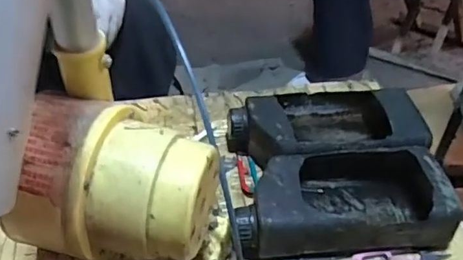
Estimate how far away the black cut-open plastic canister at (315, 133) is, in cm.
62.1
